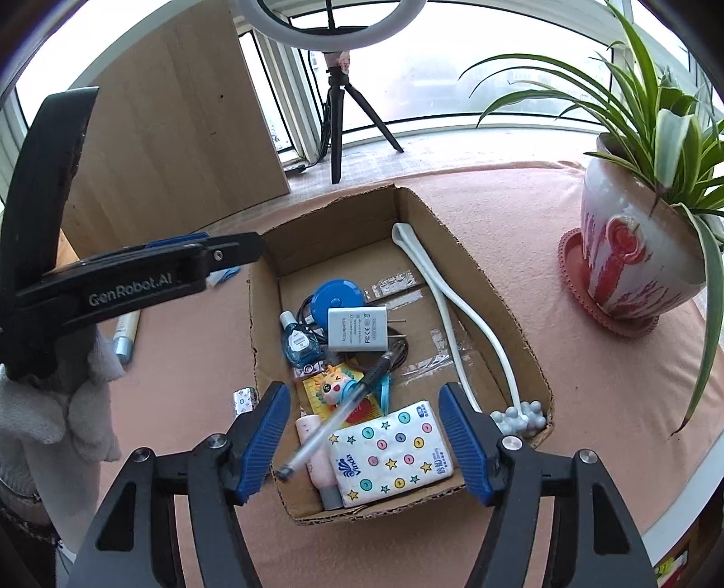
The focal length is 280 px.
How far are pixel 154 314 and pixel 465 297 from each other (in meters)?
0.403

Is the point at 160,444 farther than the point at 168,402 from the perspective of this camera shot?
No

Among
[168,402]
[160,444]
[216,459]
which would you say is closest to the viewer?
[216,459]

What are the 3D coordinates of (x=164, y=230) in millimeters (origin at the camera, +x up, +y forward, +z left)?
(156, 394, 362)

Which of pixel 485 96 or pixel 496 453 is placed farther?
pixel 485 96

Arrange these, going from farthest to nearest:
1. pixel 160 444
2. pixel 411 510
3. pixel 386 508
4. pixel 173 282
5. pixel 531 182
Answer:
pixel 531 182
pixel 160 444
pixel 411 510
pixel 386 508
pixel 173 282

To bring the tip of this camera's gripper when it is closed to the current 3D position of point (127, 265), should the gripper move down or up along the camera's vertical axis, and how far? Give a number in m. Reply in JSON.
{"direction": "up", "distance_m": 0.054}

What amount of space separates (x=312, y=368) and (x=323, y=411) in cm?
3.8

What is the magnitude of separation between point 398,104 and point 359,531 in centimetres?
63.8

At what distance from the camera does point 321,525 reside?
0.164 m

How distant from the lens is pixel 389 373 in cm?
20.7

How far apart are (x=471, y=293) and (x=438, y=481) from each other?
0.435 feet

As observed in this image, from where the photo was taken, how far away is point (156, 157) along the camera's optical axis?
30.0cm

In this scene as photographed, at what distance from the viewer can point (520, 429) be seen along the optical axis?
0.124 meters

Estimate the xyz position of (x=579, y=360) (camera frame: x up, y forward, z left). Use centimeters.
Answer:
(-3.8, 18.6, -18.7)

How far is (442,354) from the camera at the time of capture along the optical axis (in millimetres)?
212

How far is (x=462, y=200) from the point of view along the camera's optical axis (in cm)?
31.5

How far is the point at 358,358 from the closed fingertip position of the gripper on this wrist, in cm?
9.2

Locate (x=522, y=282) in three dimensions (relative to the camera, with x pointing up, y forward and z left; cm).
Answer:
(3.3, 23.8, -15.4)

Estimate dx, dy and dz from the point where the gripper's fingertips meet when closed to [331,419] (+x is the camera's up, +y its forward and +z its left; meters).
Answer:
(-0.031, 0.045, 0.022)

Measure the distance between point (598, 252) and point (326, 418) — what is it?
0.247m

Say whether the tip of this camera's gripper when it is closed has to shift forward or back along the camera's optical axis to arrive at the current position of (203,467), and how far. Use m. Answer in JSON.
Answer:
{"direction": "back", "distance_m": 0.070}

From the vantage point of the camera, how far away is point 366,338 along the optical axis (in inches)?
8.02

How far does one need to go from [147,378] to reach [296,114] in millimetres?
459

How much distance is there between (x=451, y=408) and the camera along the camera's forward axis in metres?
0.096

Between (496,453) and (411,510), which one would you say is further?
(411,510)

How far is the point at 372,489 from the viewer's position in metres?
0.147
